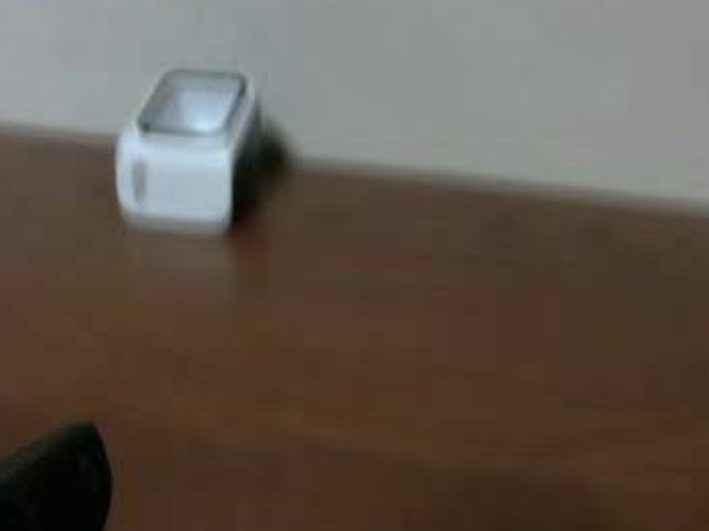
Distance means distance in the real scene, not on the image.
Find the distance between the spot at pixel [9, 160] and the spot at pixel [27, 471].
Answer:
I get 60.8 cm.
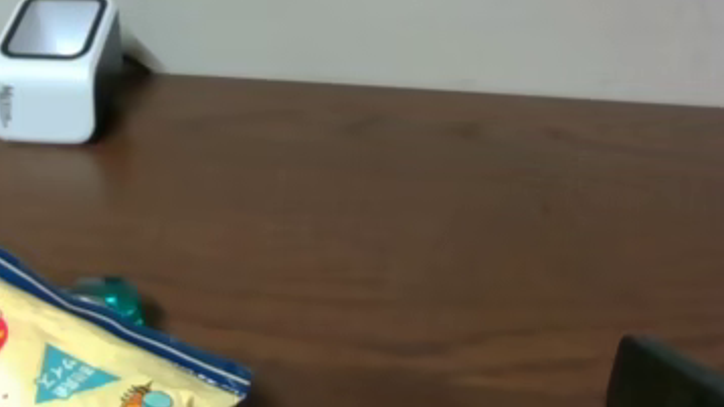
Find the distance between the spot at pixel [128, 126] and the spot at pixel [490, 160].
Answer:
I get 28.5 cm.
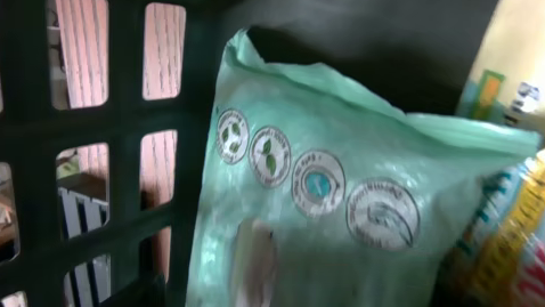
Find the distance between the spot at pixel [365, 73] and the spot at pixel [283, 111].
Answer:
I get 2.8 cm.
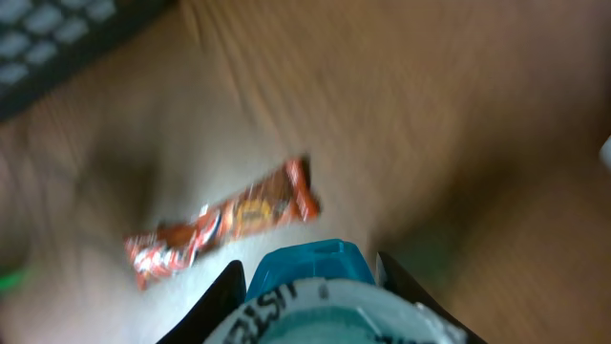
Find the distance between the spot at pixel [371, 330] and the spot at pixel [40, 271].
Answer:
I get 40.7 cm.
